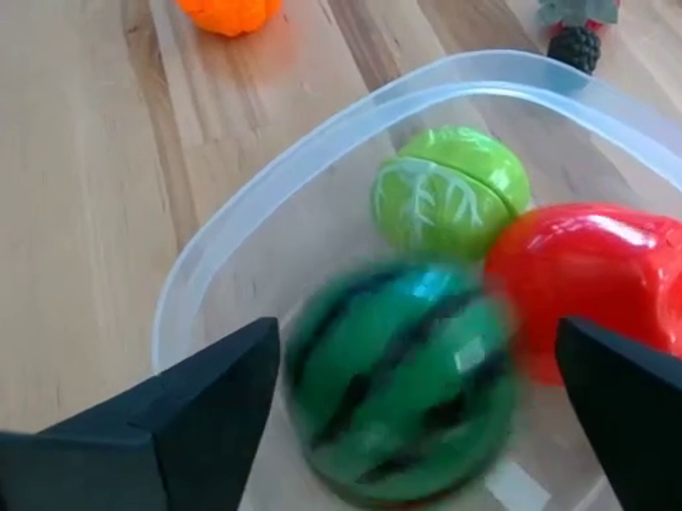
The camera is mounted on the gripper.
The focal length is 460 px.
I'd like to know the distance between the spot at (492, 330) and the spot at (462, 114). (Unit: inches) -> Straight line: 5.1 inches.
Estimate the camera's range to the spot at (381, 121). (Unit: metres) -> I'd estimate 0.200 metres.
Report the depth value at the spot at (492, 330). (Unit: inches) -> The camera is 3.9 inches from the spot at (492, 330).
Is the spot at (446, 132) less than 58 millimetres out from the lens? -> nope
